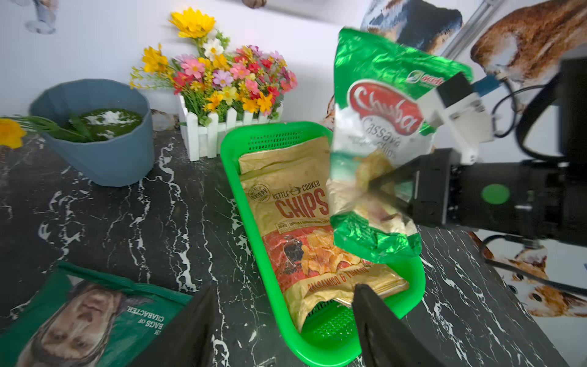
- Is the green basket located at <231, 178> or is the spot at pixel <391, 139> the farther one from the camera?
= green basket located at <231, 178>
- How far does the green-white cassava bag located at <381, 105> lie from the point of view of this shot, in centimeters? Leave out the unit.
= 24.1
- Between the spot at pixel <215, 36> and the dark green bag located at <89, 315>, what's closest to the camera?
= dark green bag located at <89, 315>
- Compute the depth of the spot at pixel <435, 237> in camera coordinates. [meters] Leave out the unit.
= 0.531
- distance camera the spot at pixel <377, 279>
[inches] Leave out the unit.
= 13.1
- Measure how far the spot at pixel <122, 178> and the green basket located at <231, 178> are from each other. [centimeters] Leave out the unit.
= 19.0
